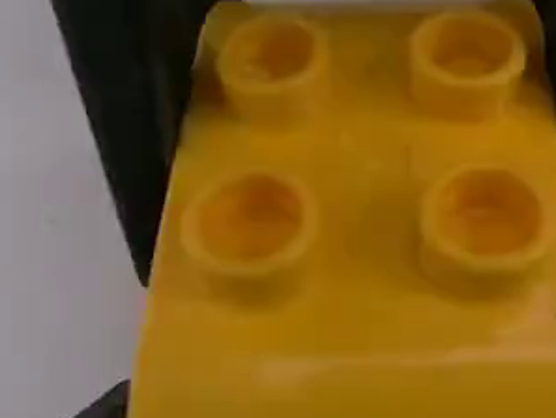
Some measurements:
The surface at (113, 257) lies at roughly 0.127 m from the camera.
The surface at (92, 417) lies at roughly 0.081 m from the camera.
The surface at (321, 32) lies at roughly 0.064 m from the camera.
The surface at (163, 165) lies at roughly 0.065 m from the camera.
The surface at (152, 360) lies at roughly 0.053 m from the camera.
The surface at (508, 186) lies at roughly 0.053 m from the camera.
